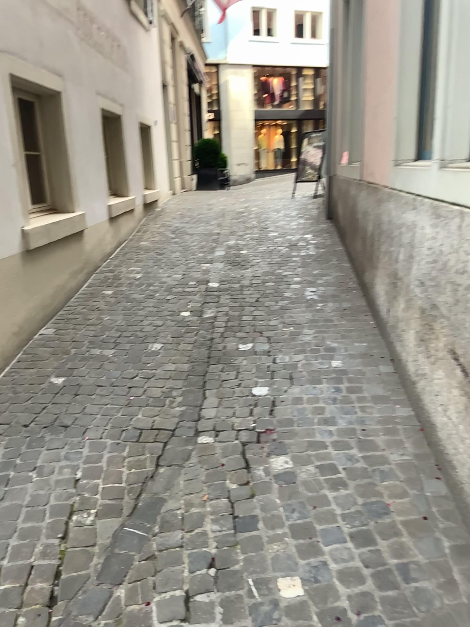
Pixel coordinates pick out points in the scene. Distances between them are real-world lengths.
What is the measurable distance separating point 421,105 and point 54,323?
121 inches

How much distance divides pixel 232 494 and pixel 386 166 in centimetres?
251

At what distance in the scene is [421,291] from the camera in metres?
2.46

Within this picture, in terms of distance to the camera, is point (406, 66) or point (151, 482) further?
point (406, 66)

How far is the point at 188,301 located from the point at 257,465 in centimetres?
238

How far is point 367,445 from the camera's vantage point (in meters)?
2.46

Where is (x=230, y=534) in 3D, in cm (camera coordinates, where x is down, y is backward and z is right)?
(88, -201, -1)

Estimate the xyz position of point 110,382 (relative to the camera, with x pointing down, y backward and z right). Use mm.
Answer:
(467, -3225, -767)

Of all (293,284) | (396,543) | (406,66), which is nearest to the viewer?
(396,543)

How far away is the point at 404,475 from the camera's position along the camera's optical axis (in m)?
2.24

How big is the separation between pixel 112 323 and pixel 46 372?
0.89 metres

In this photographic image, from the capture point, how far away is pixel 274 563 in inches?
72.7

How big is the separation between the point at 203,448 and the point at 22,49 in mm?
3447

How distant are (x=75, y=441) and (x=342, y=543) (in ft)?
4.66

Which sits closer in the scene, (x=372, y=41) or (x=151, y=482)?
(x=151, y=482)

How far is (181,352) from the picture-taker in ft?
11.8

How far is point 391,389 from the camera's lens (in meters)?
2.94

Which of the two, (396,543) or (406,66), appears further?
(406,66)

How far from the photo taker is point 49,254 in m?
4.28

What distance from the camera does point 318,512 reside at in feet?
6.80

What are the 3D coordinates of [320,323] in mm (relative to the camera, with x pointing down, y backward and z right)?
(126, -3934, 655)

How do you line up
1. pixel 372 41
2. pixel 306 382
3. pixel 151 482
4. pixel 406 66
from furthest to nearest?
pixel 372 41
pixel 406 66
pixel 306 382
pixel 151 482

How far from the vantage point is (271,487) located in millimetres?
2244
